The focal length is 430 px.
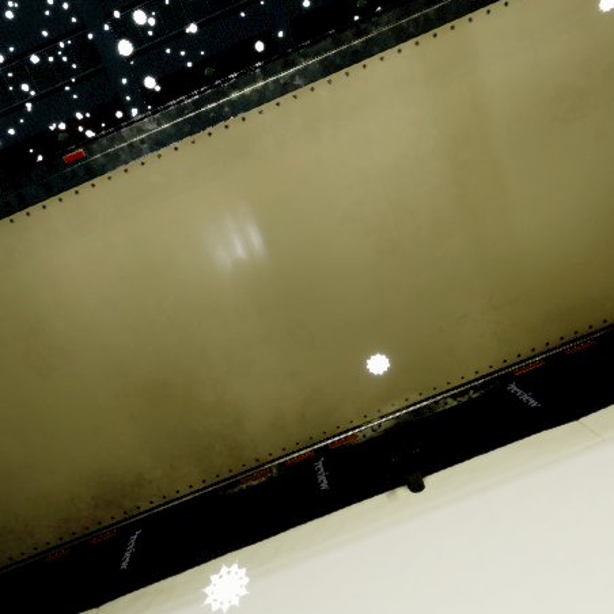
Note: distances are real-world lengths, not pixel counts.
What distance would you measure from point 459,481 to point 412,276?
2.05 m

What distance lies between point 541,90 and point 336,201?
154 cm

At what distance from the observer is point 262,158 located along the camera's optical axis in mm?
2930

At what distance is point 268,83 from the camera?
9.20ft

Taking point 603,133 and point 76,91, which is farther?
point 76,91

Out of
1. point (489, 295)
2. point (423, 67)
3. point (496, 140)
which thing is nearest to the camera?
point (423, 67)

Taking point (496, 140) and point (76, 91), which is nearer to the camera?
point (496, 140)

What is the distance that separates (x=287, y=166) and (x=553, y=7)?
1.95 metres

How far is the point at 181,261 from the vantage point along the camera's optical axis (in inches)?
119

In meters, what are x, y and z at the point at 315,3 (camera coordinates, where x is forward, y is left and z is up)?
(21.43, -0.35, 14.53)

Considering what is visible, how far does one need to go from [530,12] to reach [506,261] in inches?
62.8

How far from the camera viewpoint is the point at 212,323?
3182mm

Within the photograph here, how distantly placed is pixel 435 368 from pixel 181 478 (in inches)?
88.9

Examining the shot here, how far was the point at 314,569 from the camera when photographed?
3.69m

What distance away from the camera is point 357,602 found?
10.8 feet

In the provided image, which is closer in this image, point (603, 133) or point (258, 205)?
point (258, 205)

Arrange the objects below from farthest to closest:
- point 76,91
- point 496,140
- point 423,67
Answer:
point 76,91
point 496,140
point 423,67

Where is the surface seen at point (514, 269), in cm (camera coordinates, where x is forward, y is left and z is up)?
(338, -155, 28)

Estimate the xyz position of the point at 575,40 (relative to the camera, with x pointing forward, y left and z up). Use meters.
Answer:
(3.01, -1.74, 1.74)

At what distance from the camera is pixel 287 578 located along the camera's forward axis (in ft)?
12.2

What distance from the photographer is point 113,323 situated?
3.08 meters

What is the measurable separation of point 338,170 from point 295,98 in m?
0.53

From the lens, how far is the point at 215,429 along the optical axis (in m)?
3.41
